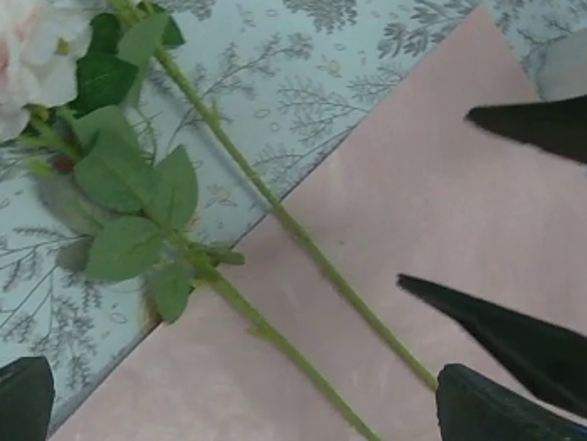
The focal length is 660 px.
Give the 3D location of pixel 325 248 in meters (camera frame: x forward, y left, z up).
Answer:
(0.416, -0.020, -0.018)

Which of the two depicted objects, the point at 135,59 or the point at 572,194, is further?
the point at 572,194

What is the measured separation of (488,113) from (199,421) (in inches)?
8.61

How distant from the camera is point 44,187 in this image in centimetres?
33.2

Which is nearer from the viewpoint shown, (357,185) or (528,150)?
(357,185)

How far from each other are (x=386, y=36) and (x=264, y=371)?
0.779ft

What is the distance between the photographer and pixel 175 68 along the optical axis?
0.36 m

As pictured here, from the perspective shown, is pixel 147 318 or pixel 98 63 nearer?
pixel 98 63

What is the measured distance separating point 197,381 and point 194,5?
214mm

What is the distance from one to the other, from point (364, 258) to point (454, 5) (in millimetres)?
200

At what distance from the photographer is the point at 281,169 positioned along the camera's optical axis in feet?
1.34

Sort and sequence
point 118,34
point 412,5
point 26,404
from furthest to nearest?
point 412,5 → point 118,34 → point 26,404

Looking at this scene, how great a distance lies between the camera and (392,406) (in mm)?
430

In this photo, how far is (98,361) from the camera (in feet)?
1.11

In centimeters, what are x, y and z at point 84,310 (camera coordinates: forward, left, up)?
(33.8, 11.0, -4.7)

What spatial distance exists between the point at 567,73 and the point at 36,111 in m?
0.39

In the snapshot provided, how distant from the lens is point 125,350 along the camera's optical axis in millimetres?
346

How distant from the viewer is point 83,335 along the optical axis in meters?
0.34

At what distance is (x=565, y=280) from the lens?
0.53 metres

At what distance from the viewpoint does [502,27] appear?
1.705 feet

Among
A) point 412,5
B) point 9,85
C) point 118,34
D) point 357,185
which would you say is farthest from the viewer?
point 412,5

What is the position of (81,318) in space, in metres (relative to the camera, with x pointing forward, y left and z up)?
(0.336, 0.111, -0.051)

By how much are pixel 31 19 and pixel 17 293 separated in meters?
0.13
